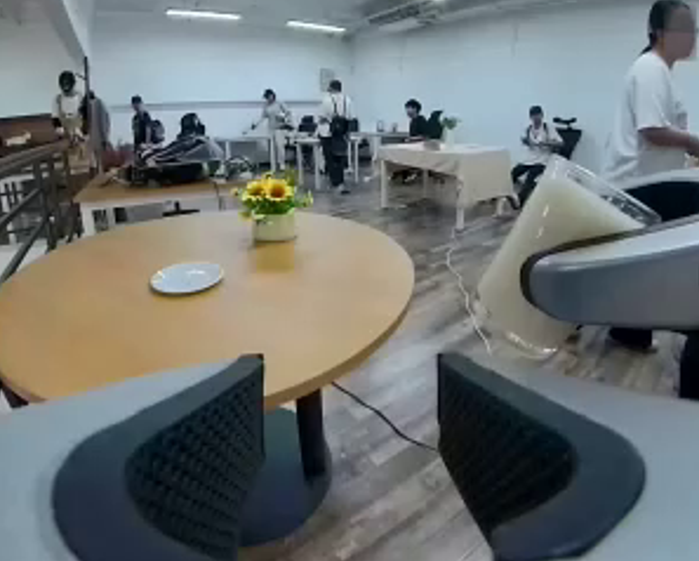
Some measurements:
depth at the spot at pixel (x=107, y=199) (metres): 1.55
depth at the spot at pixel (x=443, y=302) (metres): 2.19
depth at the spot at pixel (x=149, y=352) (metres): 0.52
